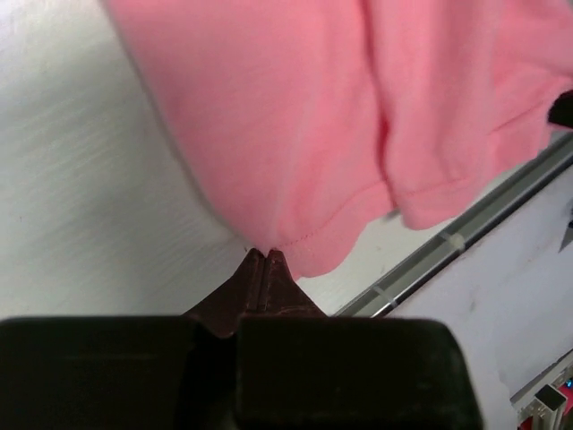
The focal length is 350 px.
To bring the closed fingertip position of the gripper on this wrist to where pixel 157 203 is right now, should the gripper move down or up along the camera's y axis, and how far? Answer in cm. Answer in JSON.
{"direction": "up", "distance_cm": 2.2}

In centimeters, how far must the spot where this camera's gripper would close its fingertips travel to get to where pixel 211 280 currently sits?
3.3

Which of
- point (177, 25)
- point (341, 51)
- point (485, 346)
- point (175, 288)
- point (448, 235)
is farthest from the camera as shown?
point (485, 346)

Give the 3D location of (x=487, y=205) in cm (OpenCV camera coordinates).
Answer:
(15.0, -0.9, 25.1)

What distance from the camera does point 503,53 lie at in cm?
16.4

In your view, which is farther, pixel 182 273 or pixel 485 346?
pixel 485 346

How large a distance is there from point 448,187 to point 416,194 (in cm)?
1.8

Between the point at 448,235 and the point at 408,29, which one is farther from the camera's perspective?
the point at 448,235

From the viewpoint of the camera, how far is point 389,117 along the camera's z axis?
155 millimetres

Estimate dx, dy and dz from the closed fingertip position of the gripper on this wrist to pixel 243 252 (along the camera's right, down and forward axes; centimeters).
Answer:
(-1.2, -0.1, 1.6)

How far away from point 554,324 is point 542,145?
15.24 inches

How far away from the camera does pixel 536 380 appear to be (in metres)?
0.57

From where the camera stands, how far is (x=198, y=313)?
0.08m

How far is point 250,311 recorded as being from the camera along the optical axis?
8.4 centimetres

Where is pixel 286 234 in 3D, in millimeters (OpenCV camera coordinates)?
(3, 7, 155)

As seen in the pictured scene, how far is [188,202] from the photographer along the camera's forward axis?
0.14 metres

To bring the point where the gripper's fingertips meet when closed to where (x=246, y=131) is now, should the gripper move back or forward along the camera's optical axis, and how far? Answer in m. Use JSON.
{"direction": "back", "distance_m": 0.019}

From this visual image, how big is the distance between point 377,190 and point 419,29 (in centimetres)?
7.2

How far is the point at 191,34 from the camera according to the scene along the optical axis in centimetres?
11.0

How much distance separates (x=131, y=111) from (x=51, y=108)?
2.3 centimetres

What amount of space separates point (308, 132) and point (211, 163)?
0.04 metres

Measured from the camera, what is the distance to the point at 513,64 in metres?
0.17

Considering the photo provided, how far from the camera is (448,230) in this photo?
9.42 inches

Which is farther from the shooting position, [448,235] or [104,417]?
[448,235]

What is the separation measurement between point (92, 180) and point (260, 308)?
7.9 centimetres

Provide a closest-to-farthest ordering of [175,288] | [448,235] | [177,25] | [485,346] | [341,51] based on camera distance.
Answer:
1. [177,25]
2. [341,51]
3. [175,288]
4. [448,235]
5. [485,346]

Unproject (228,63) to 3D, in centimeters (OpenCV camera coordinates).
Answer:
(-1.7, -5.2, 11.8)
